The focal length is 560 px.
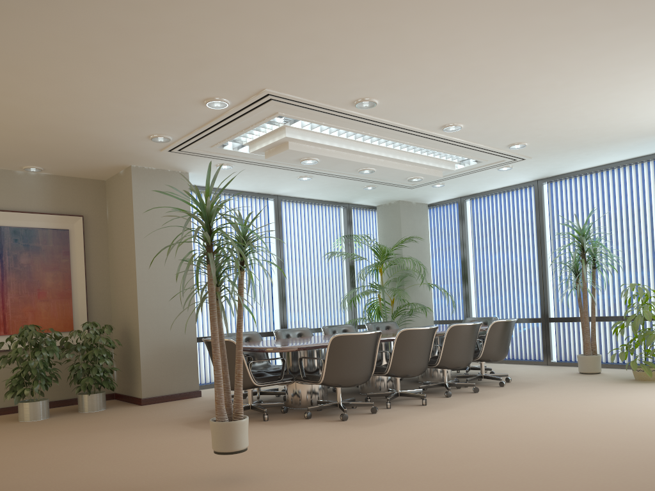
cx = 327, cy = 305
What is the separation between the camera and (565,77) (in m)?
5.00

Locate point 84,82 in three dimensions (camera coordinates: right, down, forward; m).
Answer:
(-1.99, -1.82, 4.61)

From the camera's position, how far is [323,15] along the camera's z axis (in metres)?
3.74

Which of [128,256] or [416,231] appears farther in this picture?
[416,231]

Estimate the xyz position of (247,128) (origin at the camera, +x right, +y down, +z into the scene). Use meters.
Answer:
(-0.84, -1.87, 5.94)

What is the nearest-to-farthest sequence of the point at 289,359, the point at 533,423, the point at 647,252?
the point at 533,423 < the point at 289,359 < the point at 647,252

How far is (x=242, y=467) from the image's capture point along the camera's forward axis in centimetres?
399

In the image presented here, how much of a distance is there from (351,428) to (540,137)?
4286 millimetres

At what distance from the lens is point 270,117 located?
5.62 metres

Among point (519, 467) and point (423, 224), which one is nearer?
point (519, 467)

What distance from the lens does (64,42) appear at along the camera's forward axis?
394 cm

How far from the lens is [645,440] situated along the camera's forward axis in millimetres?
4182

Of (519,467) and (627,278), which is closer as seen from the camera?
(519,467)

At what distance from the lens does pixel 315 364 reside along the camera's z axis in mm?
6313

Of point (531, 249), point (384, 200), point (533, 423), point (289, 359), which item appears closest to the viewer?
point (533, 423)

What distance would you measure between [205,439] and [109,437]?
3.26 feet

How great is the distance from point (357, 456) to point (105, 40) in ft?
11.3

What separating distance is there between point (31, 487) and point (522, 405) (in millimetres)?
4479

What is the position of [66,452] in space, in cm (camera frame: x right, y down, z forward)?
(-218, 123, 471)

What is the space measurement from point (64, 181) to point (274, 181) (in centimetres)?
286

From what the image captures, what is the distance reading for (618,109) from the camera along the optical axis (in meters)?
5.93

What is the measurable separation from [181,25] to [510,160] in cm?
532

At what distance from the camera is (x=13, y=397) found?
632 centimetres
